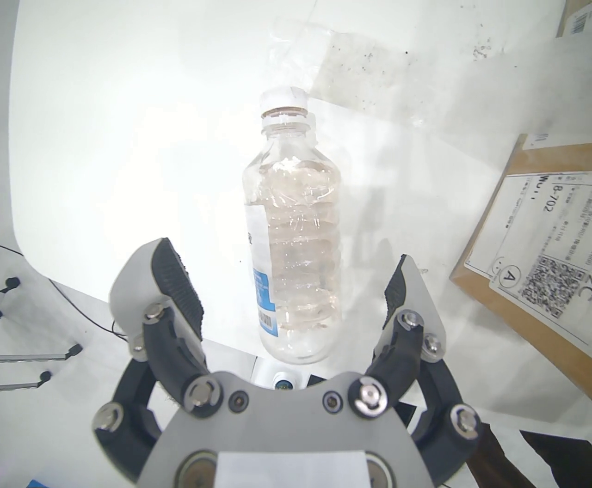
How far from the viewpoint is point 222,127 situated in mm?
174

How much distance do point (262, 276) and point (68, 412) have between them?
2.17 m

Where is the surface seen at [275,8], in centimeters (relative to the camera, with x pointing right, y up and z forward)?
(-0.9, 16.8, 14.5)

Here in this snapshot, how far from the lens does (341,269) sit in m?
0.20

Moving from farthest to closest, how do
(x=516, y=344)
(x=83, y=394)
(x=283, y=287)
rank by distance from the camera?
1. (x=83, y=394)
2. (x=516, y=344)
3. (x=283, y=287)

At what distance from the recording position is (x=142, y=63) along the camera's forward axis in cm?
16.6

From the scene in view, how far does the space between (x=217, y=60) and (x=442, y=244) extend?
9.12 inches

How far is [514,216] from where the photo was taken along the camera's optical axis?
0.457 feet

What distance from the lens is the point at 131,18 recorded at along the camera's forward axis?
15.6cm

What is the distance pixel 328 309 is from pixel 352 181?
0.10m

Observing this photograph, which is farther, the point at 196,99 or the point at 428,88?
the point at 196,99

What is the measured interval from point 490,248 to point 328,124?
14.9cm

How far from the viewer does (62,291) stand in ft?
3.31

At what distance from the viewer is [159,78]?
6.62 inches

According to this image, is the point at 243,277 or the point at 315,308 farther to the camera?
the point at 243,277

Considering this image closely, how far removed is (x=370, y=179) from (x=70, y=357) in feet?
5.75

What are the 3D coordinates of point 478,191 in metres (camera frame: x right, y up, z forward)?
(0.149, 0.043, 0.166)

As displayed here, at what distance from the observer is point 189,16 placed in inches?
6.00

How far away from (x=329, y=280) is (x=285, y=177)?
2.99 inches

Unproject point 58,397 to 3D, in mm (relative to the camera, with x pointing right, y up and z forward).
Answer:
(-1500, -994, 1285)

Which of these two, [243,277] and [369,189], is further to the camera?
[243,277]

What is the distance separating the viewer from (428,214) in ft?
0.58

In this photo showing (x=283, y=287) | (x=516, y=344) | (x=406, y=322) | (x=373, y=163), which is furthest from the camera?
(x=516, y=344)
